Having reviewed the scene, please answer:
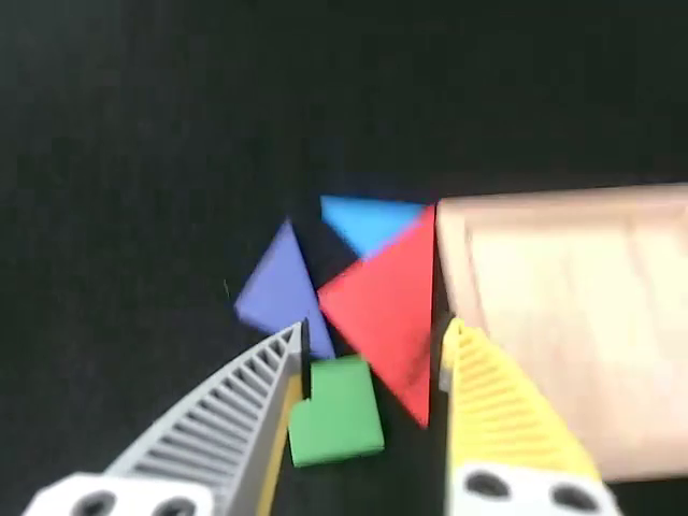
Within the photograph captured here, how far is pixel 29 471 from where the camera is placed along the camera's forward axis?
0.633ft

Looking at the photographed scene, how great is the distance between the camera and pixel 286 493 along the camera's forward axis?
0.620ft

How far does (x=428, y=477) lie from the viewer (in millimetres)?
191

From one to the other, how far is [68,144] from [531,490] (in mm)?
251

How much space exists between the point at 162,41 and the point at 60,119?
6.8 centimetres

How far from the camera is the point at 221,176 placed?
0.779ft

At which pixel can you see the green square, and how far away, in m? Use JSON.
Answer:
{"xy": [335, 413], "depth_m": 0.190}

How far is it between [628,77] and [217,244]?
0.229 metres

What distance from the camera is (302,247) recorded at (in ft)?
0.737

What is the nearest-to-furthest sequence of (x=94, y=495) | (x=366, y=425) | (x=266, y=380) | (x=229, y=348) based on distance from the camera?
(x=94, y=495)
(x=266, y=380)
(x=366, y=425)
(x=229, y=348)

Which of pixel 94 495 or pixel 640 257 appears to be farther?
pixel 640 257

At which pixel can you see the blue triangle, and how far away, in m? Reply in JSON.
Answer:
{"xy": [366, 220], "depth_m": 0.223}

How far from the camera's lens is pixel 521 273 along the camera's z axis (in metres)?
0.220

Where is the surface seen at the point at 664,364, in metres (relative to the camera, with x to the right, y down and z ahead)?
(0.140, 0.048, 0.207)

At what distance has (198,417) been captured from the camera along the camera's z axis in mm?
92

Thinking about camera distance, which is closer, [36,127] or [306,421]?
[306,421]

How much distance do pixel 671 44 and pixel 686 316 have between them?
0.509 feet

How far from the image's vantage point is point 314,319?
20.4 cm

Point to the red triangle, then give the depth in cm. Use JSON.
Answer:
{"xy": [387, 312], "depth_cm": 20.6}

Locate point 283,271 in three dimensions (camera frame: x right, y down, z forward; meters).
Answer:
(-0.021, 0.008, 0.211)
